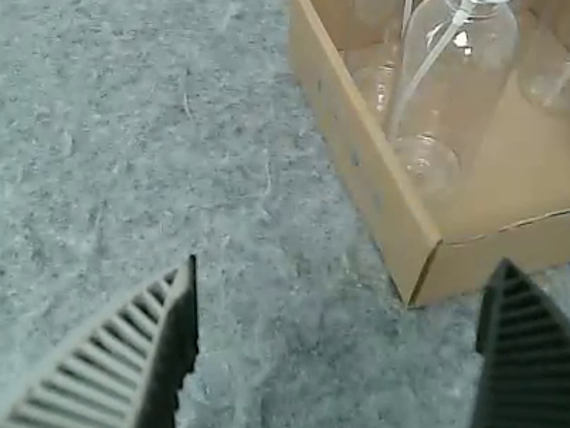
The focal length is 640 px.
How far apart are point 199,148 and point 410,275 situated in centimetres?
11.5

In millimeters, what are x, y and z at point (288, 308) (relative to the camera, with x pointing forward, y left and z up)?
(253, -1, -37)

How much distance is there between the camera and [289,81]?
31.6 centimetres

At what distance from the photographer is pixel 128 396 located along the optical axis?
9.0 cm

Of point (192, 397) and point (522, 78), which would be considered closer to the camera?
point (192, 397)

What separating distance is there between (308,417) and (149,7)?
0.235 meters

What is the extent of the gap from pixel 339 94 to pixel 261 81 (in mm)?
63

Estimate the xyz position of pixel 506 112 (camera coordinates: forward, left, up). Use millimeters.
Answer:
(322, -111, 51)

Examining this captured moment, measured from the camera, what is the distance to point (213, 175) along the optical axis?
0.287 metres

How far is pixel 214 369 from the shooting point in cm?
24.3

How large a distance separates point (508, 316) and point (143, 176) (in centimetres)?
20.8

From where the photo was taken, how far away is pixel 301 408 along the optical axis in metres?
0.237

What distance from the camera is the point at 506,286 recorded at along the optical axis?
0.118 m

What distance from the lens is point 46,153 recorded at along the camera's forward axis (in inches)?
11.71

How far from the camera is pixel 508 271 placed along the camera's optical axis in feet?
0.404

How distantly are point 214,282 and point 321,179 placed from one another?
6.7cm

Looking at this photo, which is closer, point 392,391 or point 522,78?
point 392,391

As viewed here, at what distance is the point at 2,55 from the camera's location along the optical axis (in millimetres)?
334

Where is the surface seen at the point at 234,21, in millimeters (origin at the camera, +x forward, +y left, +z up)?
(342, 27, 105)

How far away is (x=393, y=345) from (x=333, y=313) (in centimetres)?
2.5
